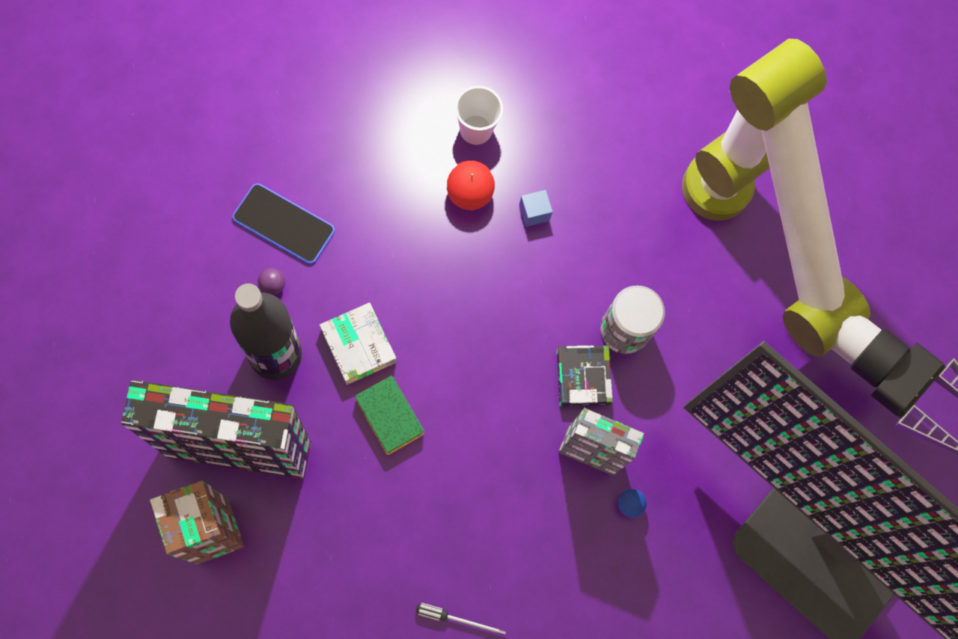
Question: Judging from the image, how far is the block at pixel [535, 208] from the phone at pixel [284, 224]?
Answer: Approx. 37 centimeters.

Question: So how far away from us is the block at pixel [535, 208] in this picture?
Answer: Approx. 170 centimeters.

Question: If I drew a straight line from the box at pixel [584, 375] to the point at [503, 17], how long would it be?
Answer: Approx. 60 centimeters.

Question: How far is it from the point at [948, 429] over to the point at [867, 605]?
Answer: Approx. 29 centimeters.

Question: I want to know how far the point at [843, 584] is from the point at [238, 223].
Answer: Approx. 101 centimeters.

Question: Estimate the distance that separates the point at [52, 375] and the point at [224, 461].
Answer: Approx. 30 centimeters.

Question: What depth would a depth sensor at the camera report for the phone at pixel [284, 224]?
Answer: Approx. 170 centimeters.

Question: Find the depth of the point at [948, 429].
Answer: Approx. 169 centimeters.

